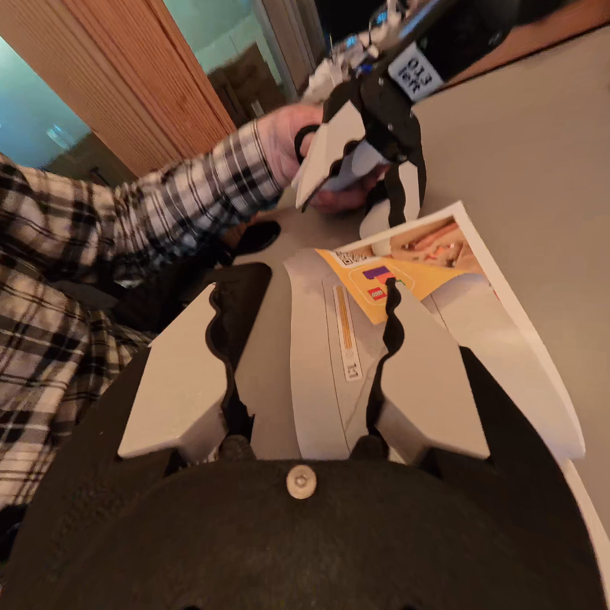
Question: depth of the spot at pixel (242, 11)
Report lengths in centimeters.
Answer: around 282.7 cm

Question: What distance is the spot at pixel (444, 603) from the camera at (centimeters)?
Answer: around 3.7 cm

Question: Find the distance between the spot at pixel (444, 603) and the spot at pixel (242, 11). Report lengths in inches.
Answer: around 172.0 in

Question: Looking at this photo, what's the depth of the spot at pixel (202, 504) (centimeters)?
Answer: around 4.6 cm

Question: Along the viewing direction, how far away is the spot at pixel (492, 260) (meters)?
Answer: around 0.160 m

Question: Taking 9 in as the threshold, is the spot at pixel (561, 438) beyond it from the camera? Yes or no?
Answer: no

